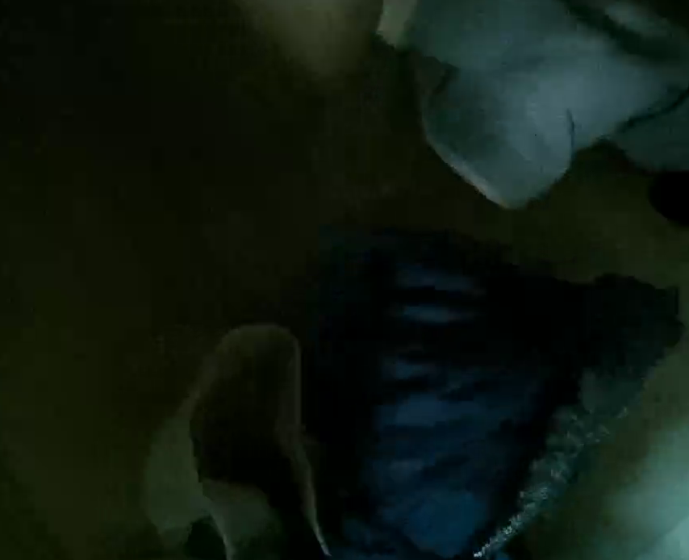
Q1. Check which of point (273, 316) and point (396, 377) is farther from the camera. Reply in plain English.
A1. Of point (273, 316) and point (396, 377), the one farther from the camera is point (273, 316).

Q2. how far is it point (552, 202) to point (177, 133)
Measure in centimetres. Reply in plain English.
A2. The segment joining point (552, 202) and point (177, 133) has a length of 12.7 centimeters.

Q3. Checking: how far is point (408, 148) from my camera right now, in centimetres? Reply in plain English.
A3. Point (408, 148) is at a depth of 15.7 centimeters.

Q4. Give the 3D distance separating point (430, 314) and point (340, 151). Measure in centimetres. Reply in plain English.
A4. The actual distance between point (430, 314) and point (340, 151) is close to 7.6 centimeters.

